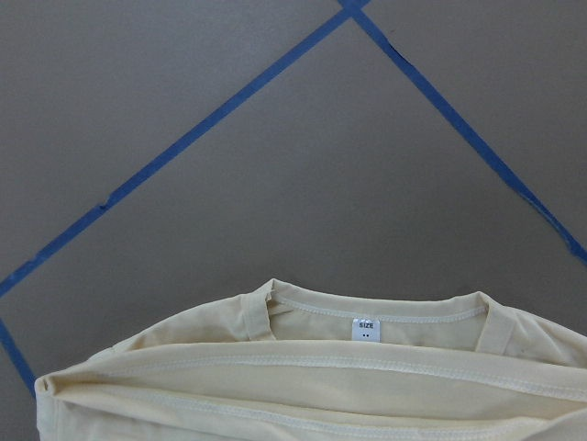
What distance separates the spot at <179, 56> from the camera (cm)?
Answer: 36.5
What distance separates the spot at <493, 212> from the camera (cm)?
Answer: 31.8
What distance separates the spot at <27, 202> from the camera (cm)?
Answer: 35.8
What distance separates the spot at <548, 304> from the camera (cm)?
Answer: 30.5
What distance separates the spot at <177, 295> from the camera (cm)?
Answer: 33.3
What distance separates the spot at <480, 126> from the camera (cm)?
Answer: 32.8
